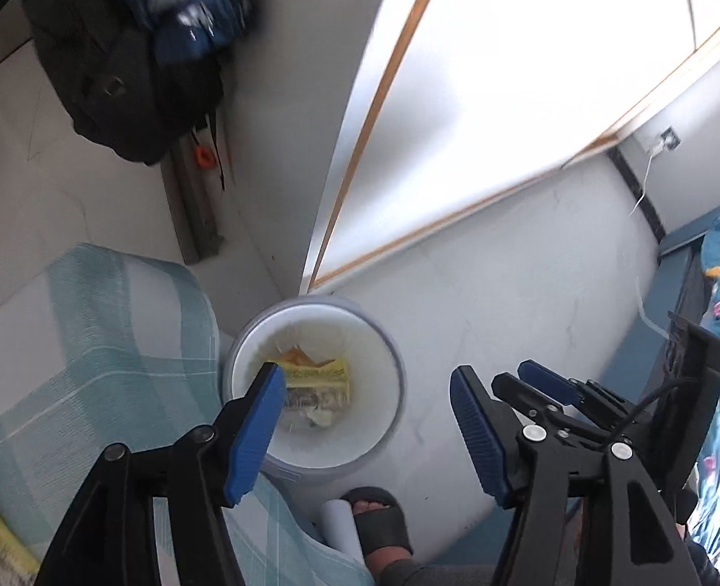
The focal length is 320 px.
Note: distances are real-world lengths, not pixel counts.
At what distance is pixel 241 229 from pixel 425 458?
1.834 feet

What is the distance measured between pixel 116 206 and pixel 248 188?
1.259ft

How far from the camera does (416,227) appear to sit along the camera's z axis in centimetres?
48.5

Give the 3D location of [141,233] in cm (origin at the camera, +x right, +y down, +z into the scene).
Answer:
(-43.7, -11.9, 52.8)

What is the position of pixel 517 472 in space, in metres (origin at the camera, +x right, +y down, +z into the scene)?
(0.038, 0.043, 0.062)

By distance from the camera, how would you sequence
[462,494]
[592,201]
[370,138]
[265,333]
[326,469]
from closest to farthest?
[370,138] → [326,469] → [265,333] → [462,494] → [592,201]

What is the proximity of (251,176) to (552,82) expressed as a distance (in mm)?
353

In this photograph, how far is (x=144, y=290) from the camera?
17.8cm

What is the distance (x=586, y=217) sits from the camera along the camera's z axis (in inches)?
34.51

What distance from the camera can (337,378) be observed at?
0.499 metres

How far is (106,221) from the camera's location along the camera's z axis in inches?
20.14

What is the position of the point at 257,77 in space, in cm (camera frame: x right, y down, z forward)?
(-8.1, -16.9, 20.2)

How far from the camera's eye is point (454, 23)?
10.4cm

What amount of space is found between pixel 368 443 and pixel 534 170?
605 millimetres

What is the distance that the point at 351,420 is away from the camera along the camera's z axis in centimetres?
43.9

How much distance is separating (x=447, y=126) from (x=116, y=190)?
0.690 m

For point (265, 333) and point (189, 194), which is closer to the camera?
point (265, 333)

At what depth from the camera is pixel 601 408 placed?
0.176 m

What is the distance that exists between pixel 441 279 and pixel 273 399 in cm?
59.4

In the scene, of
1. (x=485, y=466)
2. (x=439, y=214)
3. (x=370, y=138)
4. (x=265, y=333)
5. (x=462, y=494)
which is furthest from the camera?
(x=462, y=494)

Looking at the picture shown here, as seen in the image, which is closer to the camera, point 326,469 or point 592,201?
point 326,469

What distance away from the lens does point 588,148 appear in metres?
0.791

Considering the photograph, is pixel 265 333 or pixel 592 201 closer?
pixel 265 333
